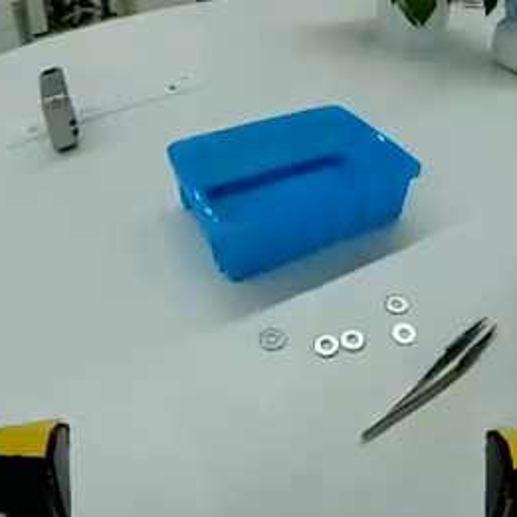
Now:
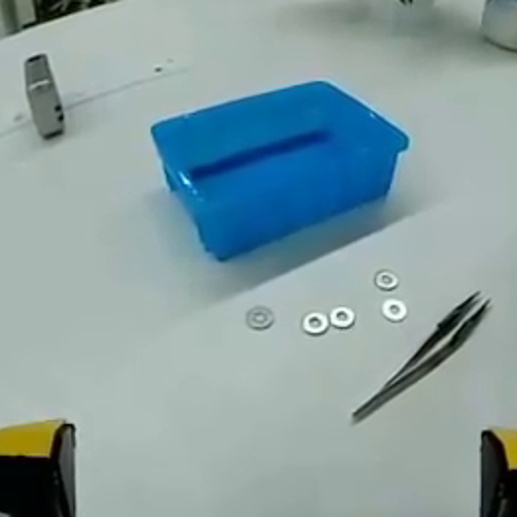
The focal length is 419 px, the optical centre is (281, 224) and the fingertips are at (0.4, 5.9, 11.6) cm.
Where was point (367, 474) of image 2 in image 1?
[374, 492]
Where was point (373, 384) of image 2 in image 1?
[382, 406]
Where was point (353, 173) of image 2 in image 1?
[367, 198]
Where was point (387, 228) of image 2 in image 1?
[397, 253]
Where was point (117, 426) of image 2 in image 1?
[127, 436]
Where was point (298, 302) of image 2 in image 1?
[310, 324]
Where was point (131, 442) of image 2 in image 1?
[140, 452]
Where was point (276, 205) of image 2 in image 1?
[290, 227]
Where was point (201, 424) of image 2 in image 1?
[211, 439]
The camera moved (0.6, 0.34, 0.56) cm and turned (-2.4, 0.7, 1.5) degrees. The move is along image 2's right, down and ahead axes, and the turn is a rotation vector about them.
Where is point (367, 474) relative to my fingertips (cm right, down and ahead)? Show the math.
Same point in image 1: (374, 492)
Lens distortion: too large to triangulate
Depth: about 18.0 cm
Right of the camera: about 4.3 cm
Down from the camera: about 12.5 cm
From the fingertips = (right, down, depth) - fingertips = (4.3, 12.5, 18.0) - (0.4, 5.9, 11.6) = (3.9, 6.6, 6.4) cm
Is that point where the fingertips would close? no
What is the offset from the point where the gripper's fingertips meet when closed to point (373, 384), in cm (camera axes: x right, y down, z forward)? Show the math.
Same point in image 1: (382, 406)
Lens distortion: too large to triangulate
Depth: about 21.7 cm
Right of the camera: about 5.1 cm
Down from the camera: about 8.9 cm
From the fingertips = (right, down, depth) - fingertips = (5.1, 8.9, 21.7) - (0.4, 5.9, 11.6) = (4.7, 3.0, 10.1) cm
Is that point where the fingertips would close? no
